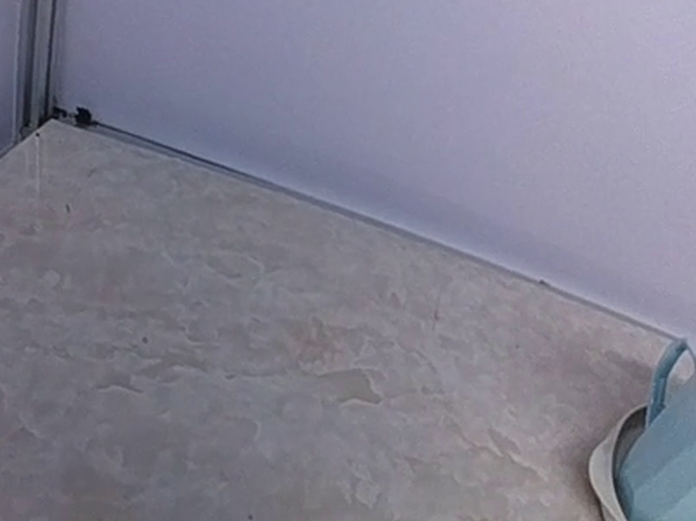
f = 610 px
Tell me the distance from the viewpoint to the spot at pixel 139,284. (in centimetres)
40.4 centimetres.
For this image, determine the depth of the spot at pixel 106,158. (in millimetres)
505 millimetres.
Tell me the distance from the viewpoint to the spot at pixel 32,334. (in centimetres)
33.9 centimetres.
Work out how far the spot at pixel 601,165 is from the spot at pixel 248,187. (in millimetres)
320 millimetres.
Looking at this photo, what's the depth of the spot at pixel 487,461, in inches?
14.9 inches.
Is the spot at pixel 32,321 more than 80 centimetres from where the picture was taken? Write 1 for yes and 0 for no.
0
